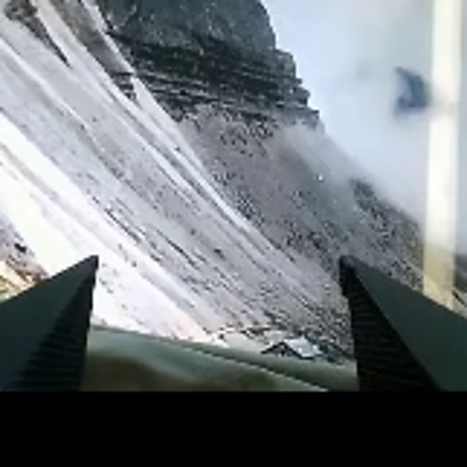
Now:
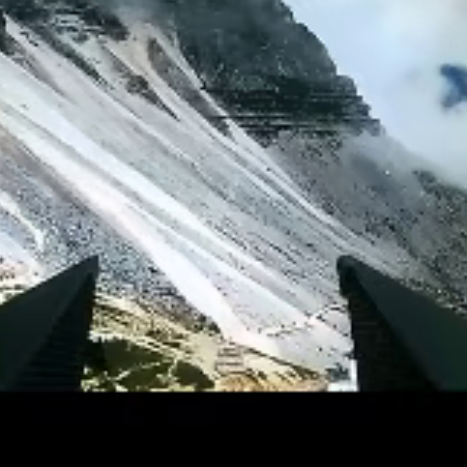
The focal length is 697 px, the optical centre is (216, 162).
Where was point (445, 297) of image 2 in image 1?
hidden
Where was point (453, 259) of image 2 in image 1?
hidden
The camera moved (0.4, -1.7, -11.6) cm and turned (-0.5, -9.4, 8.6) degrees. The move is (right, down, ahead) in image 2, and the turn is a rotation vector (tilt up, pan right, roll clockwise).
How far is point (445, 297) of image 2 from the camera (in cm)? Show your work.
In image 1: hidden, so can't triangulate
Estimated depth ≈ 50.5 cm
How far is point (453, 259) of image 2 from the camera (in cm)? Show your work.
In image 1: hidden, so can't triangulate
Estimated depth ≈ 51.7 cm
